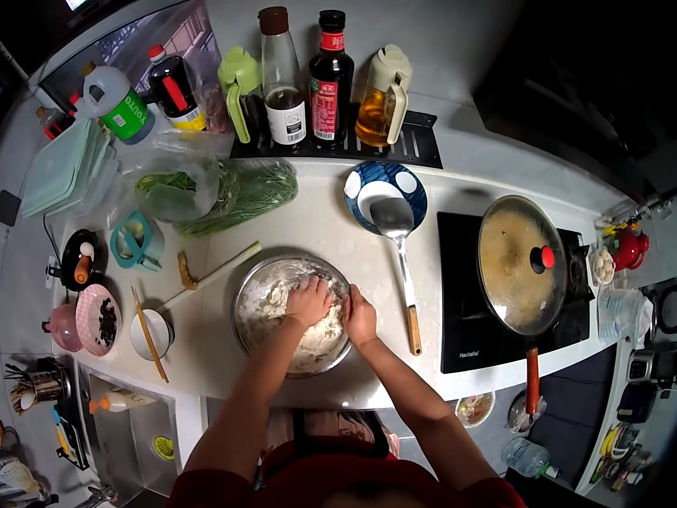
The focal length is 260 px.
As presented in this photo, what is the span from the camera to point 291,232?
2.100 feet

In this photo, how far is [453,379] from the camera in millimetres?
583

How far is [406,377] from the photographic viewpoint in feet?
1.357

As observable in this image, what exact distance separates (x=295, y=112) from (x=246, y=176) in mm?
280

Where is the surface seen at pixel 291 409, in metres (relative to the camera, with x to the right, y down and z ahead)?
(-0.107, 0.385, 0.553)

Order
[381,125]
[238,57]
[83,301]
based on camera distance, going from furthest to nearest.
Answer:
[83,301], [381,125], [238,57]

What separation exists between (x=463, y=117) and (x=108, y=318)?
102.1cm

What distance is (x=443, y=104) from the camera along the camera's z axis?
1.408 feet

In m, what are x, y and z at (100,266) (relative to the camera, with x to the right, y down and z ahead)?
(-0.684, 0.034, 0.518)

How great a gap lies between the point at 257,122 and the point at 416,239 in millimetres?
483

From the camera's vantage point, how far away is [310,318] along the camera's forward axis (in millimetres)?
546

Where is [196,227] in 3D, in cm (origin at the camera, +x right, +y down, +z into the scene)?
(-35.8, -6.9, 58.6)

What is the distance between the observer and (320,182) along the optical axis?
664 mm

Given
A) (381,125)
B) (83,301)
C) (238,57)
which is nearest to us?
(238,57)

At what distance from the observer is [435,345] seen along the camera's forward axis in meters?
0.600

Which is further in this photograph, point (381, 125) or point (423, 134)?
point (423, 134)

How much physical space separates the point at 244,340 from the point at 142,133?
620mm

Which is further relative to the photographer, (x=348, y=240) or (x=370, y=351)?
(x=348, y=240)

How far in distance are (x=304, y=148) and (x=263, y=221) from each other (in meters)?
0.244

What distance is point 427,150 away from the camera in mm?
468

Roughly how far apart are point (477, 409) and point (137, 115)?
1.907 meters

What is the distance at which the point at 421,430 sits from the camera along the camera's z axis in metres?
0.341
